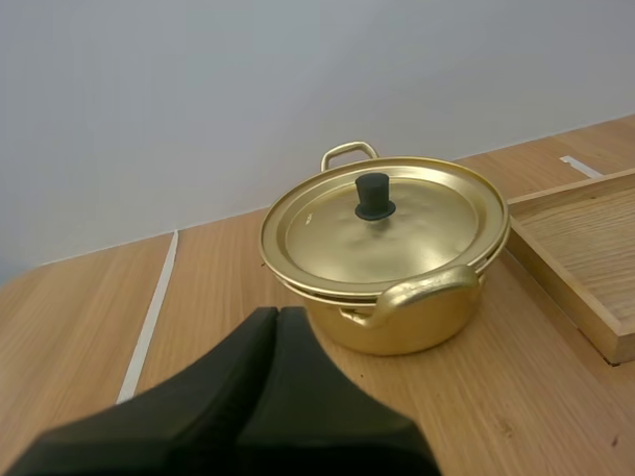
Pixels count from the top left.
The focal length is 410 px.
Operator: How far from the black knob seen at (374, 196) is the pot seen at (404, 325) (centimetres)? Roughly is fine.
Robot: 9
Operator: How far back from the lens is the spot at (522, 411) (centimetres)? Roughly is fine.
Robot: 22
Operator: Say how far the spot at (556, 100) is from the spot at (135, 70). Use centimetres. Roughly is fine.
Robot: 47
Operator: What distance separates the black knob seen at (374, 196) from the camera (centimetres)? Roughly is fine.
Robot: 27
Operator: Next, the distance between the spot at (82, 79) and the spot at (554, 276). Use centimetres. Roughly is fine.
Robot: 46
